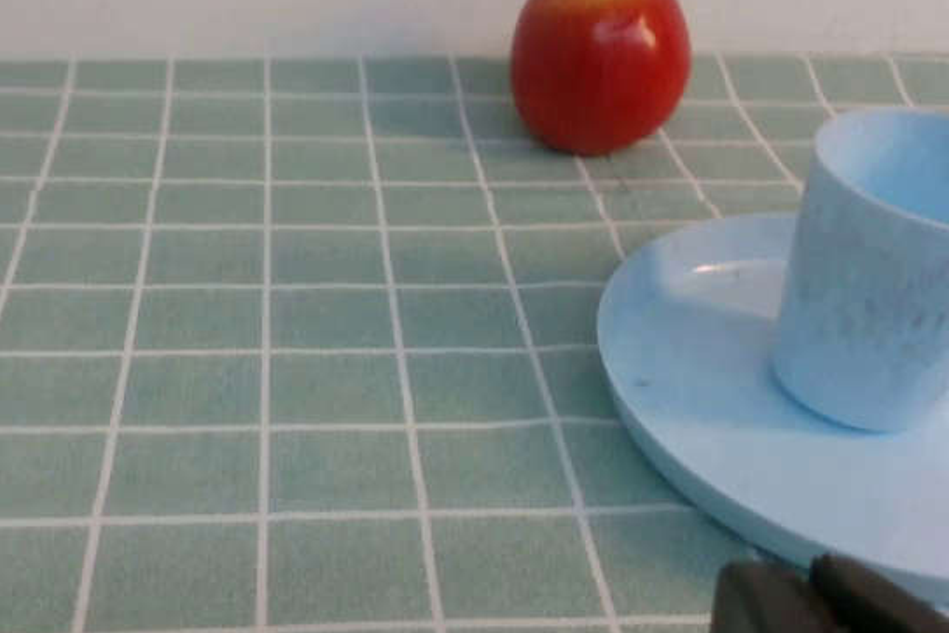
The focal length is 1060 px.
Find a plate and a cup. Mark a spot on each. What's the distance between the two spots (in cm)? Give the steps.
Plate: at (803, 485), depth ≈ 34.1 cm
Cup: at (862, 348), depth ≈ 33.8 cm
Gap across the image ≈ 4.7 cm
Depth gap = 34.1 - 33.8 = 0.3 cm
Distance = √(gap across the image² + depth gap²) = √(4.7² + 0.3²) = 4.7 cm
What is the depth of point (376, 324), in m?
0.402
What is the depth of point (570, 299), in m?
0.420
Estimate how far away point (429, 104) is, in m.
0.553
